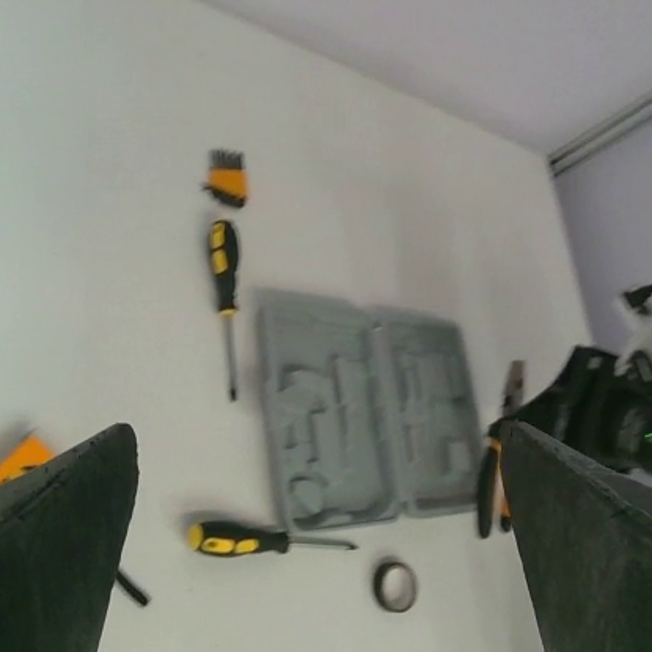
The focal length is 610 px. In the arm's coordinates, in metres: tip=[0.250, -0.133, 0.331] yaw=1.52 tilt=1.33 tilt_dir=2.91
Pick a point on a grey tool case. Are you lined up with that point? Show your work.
Grey tool case: at (373, 420)
Going straight down, the gripper lands at: (35, 548)
Error right in the image ≈ 0.274 m
Error up in the image ≈ 0.130 m
Image right, in the arm's axes = (cos(yaw), sin(yaw)) = (cos(1.52), sin(1.52)) = (0.051, 0.999)
Image up, in the arm's axes = (-sin(yaw), cos(yaw)) = (-0.999, 0.051)
Move = error right × image right + error up × image up = 0.274 × (0.051, 0.999) + 0.130 × (-0.999, 0.051) = (-0.116, 0.280) m
Goal = tip + move = (0.250, -0.133) + (-0.116, 0.280) = (0.134, 0.147) m
Length of the move = √((-0.116)² + 0.280²) = 0.303 m
Lined up (within 0.02 m)? 0.303 ≥ 0.02, so no
